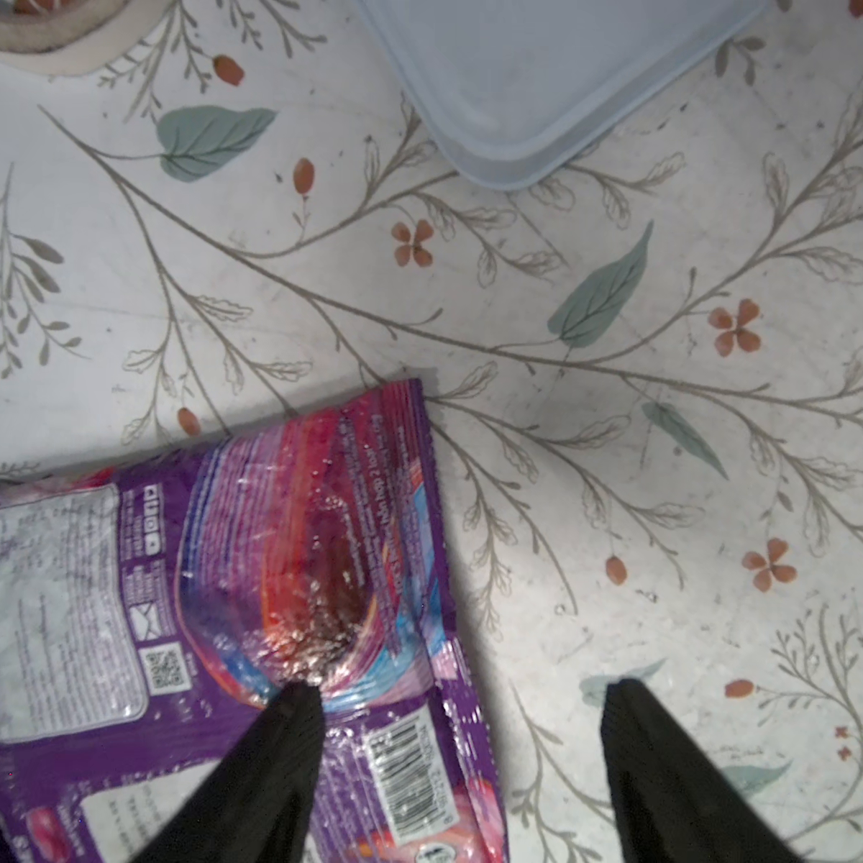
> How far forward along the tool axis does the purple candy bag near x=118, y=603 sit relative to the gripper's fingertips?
2.9 centimeters
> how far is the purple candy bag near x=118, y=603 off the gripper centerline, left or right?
left: 8.6 centimeters
